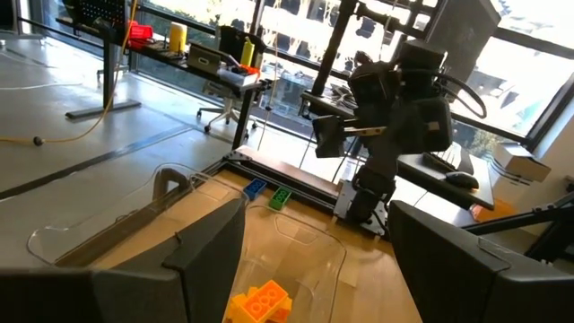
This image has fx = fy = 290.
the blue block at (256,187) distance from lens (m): 0.70
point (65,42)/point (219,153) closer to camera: point (219,153)
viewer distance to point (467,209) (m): 0.96
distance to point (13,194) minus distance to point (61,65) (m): -1.99
